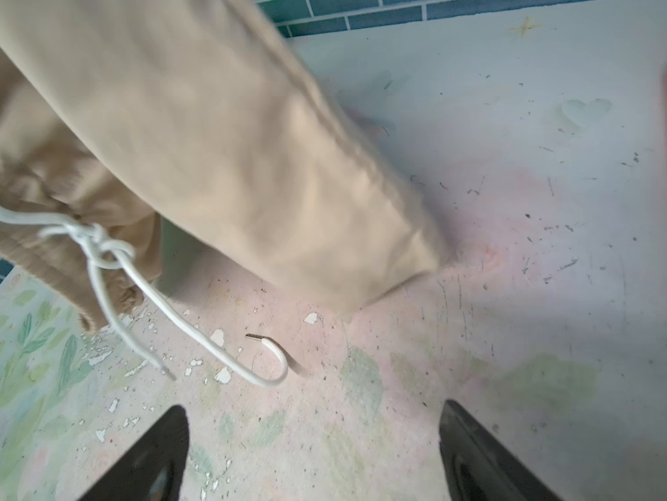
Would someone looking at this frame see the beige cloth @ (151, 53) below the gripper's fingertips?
no

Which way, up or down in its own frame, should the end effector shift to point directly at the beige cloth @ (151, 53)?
up

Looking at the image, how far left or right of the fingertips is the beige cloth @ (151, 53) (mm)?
54 to the left

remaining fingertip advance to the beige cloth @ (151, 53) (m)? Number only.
0.065

